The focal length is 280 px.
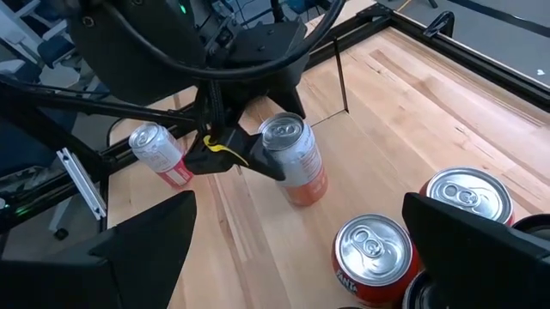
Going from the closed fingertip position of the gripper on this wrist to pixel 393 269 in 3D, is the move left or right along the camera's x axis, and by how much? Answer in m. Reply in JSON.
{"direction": "right", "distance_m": 0.068}

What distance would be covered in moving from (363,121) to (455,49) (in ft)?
0.750

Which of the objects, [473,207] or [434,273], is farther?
[473,207]

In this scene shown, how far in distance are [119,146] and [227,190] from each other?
34.0 cm

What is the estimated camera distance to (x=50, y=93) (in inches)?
19.03

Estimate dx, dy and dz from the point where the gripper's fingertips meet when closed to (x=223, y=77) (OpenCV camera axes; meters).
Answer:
(-0.046, -0.066, 0.064)

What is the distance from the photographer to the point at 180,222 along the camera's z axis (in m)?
0.091

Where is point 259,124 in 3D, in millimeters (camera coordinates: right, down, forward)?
(-44, -61, 572)

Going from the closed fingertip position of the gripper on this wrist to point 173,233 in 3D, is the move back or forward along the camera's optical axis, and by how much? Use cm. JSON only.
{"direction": "back", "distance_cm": 2.3}

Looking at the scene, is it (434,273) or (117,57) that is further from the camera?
(117,57)

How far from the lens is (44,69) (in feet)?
8.488

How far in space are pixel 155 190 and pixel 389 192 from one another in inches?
17.04

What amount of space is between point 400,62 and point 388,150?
0.737 feet

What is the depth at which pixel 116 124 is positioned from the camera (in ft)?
2.443

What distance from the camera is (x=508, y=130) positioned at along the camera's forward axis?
40.5cm

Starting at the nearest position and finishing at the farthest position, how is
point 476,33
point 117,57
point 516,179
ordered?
point 117,57, point 516,179, point 476,33

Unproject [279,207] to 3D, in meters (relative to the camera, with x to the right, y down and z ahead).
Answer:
(-0.001, 0.074, 0.390)

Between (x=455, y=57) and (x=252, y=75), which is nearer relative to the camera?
(x=252, y=75)

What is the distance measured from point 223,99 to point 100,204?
454 millimetres

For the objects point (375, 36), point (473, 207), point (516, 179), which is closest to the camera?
point (473, 207)

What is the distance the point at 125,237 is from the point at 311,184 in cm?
28.3

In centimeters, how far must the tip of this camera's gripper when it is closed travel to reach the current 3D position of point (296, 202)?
26.8

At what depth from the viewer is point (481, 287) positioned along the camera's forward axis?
72 mm

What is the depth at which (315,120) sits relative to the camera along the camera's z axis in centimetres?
53.2

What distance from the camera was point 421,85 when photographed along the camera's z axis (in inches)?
19.95

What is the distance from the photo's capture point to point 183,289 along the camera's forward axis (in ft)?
1.338

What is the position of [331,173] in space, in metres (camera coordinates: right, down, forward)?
(0.072, 0.028, 0.399)
